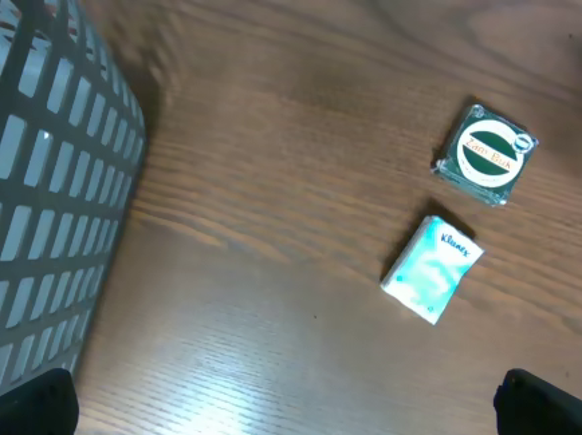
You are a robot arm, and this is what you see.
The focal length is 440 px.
Prompt: Tell me the width of the teal tissue pack located at (441, 253) in the real world.
[a] 0.05m
[b] 0.09m
Response: [a] 0.05m

Prompt: I'd like to know the width of the green-and-white round label located at (491, 146).
[a] 0.06m
[b] 0.11m
Response: [a] 0.06m

Prompt: Distance from the teal tissue pack located at (441, 253) to the green-and-white round label located at (491, 146)?
[a] 0.31m
[b] 0.55m
[c] 0.18m
[d] 0.10m
Response: [d] 0.10m

Prompt: Whats the length of the teal tissue pack located at (441, 253)
[a] 0.07m
[b] 0.03m
Response: [a] 0.07m

